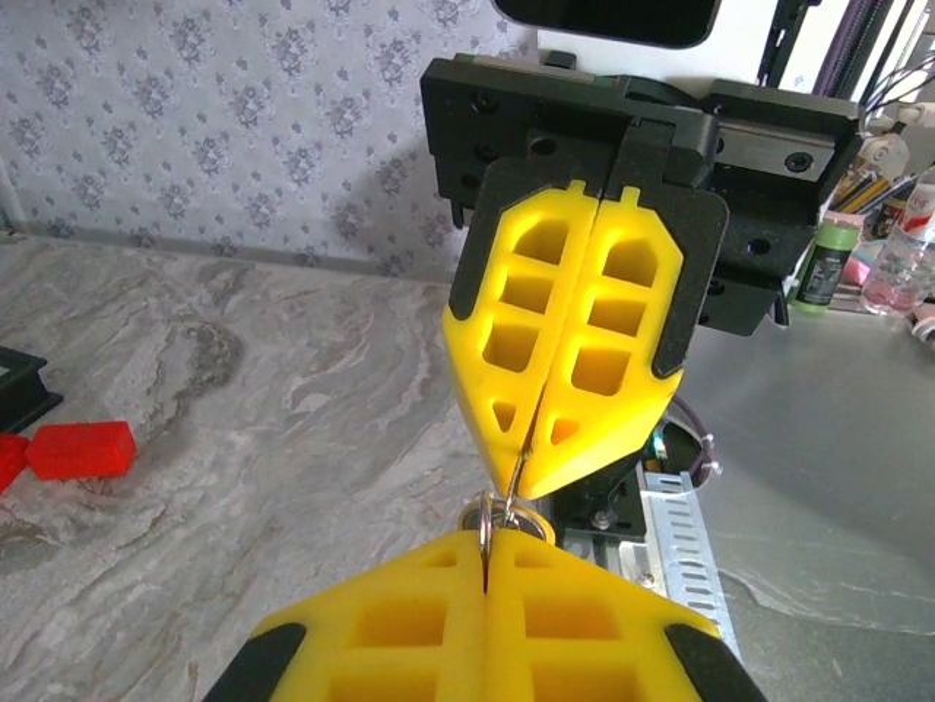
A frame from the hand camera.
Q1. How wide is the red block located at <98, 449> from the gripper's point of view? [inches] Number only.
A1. 1.6

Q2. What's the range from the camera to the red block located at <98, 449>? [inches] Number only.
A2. 16.2

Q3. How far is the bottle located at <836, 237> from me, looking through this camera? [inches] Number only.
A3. 26.3

